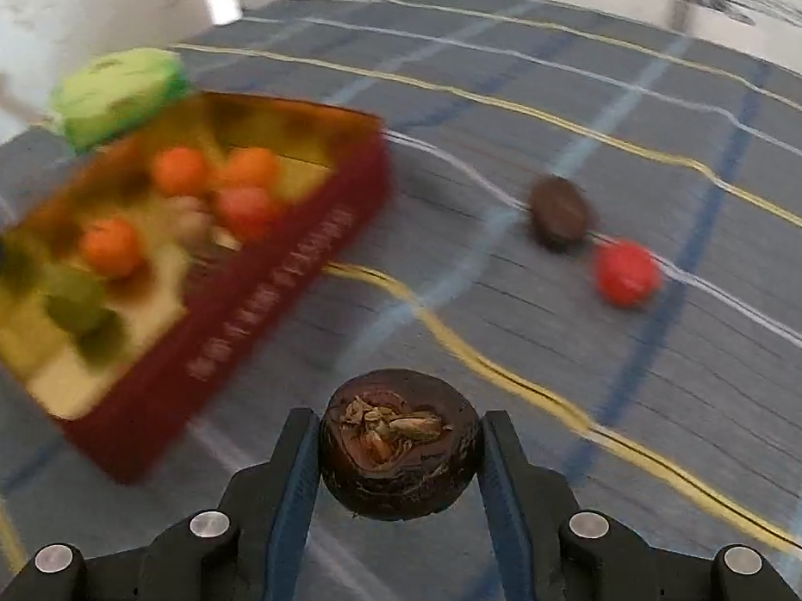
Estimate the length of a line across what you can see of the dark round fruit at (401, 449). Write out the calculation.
Real size ~ 3.6 cm
Edges: (401, 368), (401, 520)
Apparent size = 520 - 368 = 152 px
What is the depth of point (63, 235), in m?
0.307
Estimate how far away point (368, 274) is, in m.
0.276
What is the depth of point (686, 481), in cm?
17.8
